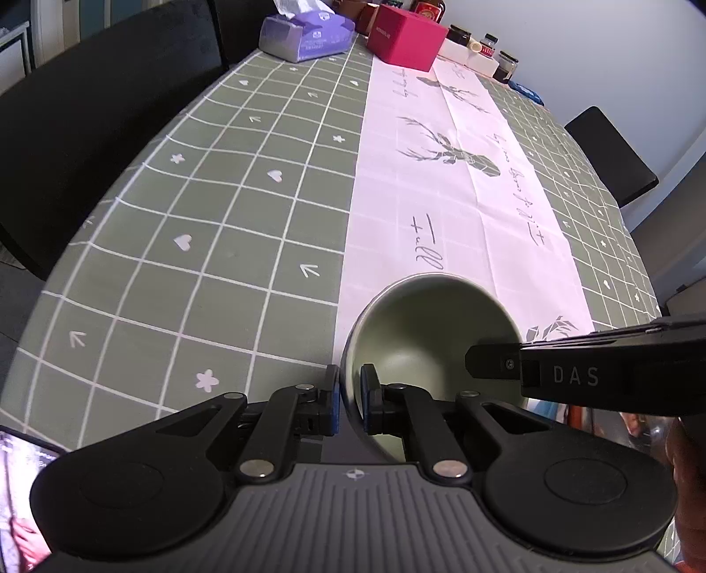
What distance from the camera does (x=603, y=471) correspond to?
0.154 ft

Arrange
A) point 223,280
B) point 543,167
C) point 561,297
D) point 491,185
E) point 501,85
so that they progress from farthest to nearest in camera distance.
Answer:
point 501,85, point 543,167, point 491,185, point 561,297, point 223,280

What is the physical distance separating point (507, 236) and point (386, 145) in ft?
0.565

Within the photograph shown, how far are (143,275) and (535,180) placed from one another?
1.710 ft

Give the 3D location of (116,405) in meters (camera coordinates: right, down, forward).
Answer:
(-0.140, 0.065, 0.150)

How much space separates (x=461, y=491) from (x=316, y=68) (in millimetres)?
562

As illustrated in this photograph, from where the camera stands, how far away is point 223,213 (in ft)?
0.791

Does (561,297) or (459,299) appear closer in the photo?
(459,299)

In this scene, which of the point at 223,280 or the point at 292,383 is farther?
the point at 223,280

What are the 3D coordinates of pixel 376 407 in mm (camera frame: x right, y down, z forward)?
(7, 36, 101)

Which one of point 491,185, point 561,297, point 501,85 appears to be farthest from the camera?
point 501,85

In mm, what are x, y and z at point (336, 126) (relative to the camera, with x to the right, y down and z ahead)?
(-20, -198, 350)

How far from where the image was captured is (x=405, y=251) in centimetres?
27.3

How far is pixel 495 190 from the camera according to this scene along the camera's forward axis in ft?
1.235

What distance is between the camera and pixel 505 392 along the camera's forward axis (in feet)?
0.486

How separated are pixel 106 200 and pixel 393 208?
26.1cm

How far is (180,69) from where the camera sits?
312 mm

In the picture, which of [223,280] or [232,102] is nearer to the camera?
[223,280]

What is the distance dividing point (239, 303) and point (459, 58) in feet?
3.068

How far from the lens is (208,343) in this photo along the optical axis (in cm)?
18.7

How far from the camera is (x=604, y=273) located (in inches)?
14.65

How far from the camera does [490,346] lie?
0.153 meters

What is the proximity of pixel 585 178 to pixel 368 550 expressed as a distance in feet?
2.528
